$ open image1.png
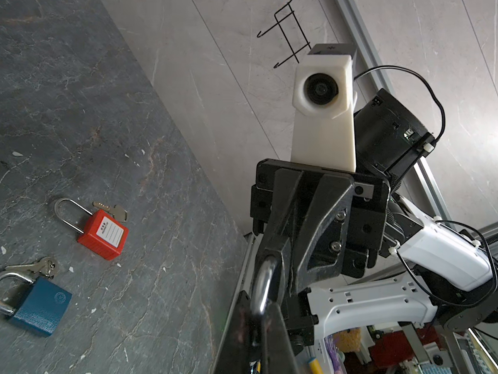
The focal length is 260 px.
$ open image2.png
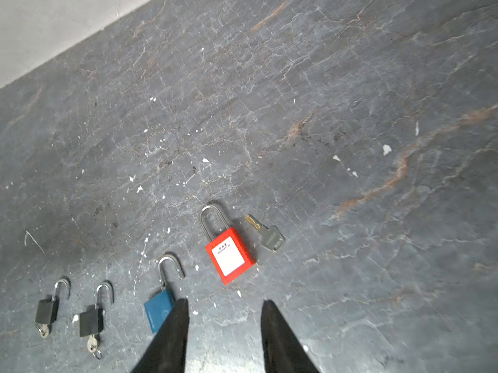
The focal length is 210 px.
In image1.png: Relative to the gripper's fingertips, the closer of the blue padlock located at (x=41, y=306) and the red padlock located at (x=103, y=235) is the blue padlock.
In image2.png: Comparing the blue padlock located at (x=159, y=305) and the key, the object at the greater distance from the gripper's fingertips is the blue padlock.
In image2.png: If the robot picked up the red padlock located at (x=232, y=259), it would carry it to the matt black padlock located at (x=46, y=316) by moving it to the left in the frame.
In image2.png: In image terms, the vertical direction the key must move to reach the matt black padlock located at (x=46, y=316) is down.
